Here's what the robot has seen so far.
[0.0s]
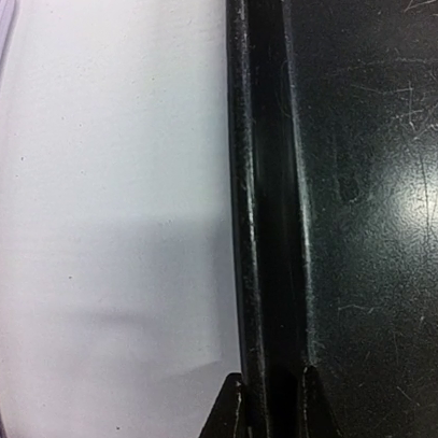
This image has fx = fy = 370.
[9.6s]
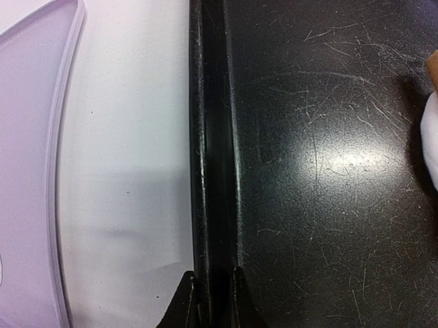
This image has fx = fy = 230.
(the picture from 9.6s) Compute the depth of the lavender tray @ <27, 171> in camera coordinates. ~134 millimeters.
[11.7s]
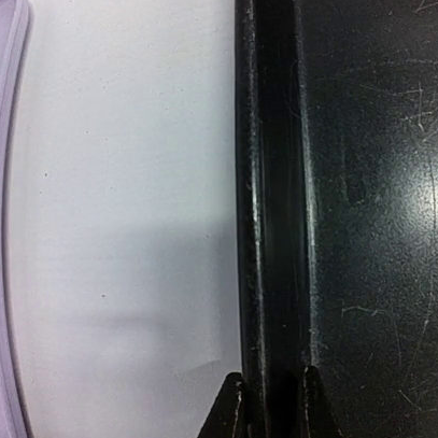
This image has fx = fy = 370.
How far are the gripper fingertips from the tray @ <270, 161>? ~62 millimeters.
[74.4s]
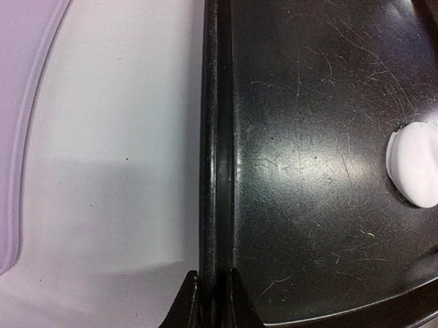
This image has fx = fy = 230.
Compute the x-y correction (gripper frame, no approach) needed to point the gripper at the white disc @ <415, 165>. 124 millimeters to the right / 40 millimeters up.
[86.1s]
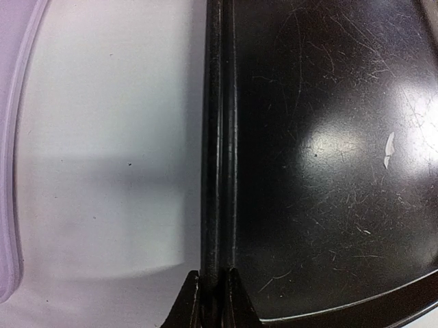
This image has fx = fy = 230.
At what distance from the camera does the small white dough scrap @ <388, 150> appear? ~112 millimeters.
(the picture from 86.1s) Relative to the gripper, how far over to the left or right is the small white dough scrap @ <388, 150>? 106 millimeters to the right.
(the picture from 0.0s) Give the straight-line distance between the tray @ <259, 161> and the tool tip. ~62 millimeters.
